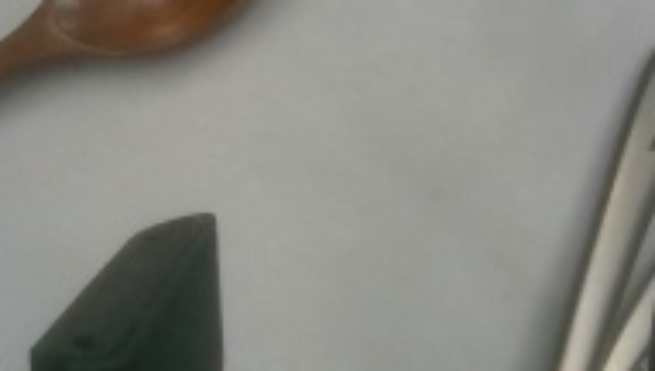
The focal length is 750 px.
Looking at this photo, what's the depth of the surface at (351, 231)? 18.2 centimetres
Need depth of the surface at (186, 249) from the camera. 9.1 centimetres
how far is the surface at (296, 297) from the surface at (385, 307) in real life 2.1 centimetres
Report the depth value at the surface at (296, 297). 17.8 centimetres
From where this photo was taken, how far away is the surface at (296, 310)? 17.7 centimetres
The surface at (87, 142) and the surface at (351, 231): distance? 7.1 centimetres
